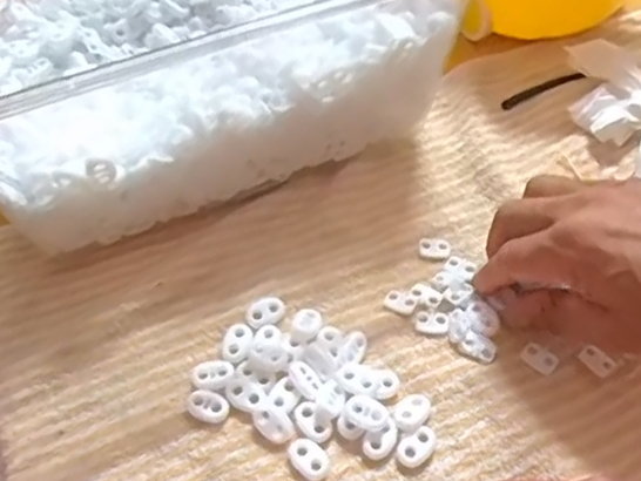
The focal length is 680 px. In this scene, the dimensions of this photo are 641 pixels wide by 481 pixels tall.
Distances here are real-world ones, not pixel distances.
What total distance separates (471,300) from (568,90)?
19.5 cm

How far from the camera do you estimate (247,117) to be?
0.36m

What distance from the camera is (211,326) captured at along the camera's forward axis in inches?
14.93

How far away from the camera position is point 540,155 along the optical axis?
45.2 centimetres

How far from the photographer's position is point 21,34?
1.537ft

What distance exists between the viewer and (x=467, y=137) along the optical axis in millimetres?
457

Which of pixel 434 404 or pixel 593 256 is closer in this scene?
pixel 593 256

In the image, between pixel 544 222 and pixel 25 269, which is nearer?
pixel 544 222

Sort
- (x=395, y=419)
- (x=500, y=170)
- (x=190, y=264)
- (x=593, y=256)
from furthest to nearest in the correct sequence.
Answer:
(x=500, y=170) > (x=190, y=264) > (x=395, y=419) > (x=593, y=256)

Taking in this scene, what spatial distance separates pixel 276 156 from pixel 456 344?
0.15m

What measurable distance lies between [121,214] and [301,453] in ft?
0.54

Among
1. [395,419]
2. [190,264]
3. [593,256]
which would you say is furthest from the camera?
[190,264]

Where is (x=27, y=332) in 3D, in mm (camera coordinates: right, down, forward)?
(-164, 51, 377)

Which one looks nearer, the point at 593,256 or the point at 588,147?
the point at 593,256

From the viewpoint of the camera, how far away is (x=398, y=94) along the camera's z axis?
0.41m

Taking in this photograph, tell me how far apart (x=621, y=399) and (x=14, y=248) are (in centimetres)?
35.4

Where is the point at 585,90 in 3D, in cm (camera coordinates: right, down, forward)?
(18.9, -10.7, 48.1)

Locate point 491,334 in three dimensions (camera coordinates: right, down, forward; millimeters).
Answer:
(94, 52, 370)

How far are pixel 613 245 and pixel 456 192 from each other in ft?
0.46

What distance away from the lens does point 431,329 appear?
37.7 cm

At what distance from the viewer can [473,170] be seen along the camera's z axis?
0.44 m

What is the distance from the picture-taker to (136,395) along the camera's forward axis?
14.05 inches

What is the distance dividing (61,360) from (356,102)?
21.9 cm
